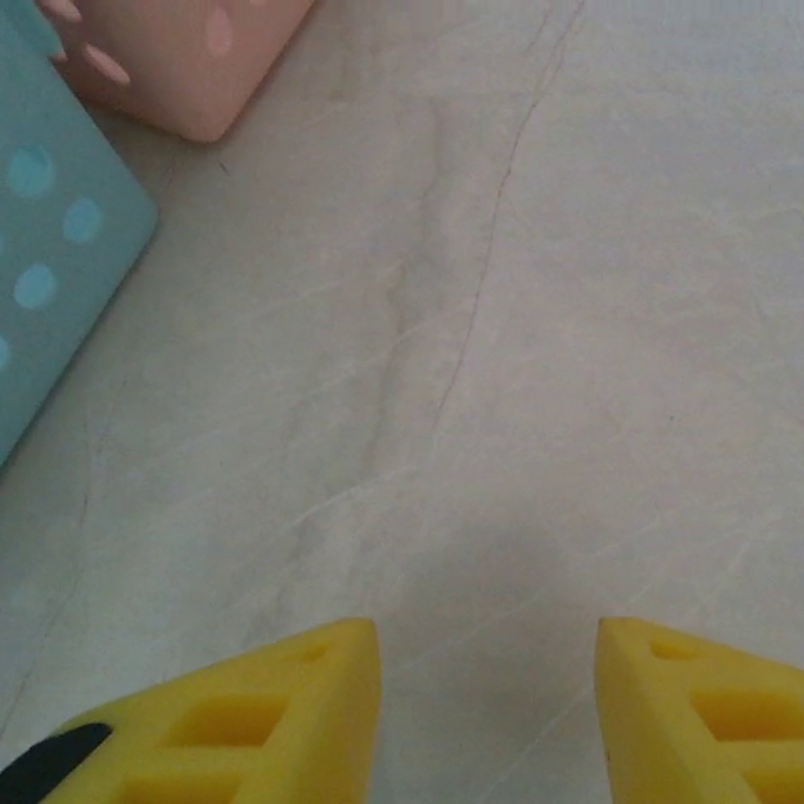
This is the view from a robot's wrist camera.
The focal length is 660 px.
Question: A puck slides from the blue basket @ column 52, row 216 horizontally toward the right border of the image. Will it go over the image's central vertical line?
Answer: Yes.

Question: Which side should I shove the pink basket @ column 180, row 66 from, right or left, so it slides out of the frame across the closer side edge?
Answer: Right.

